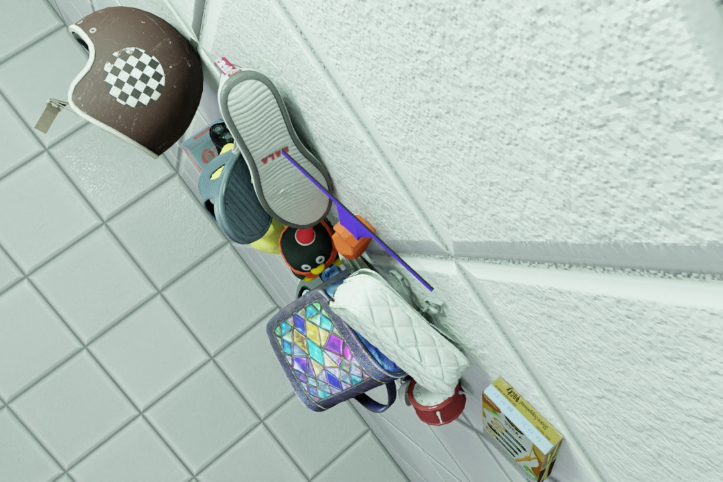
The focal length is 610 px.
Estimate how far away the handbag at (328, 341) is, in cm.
97.1
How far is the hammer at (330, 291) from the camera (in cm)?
108.0
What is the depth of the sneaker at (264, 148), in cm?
82.5
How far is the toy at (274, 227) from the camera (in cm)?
108.9
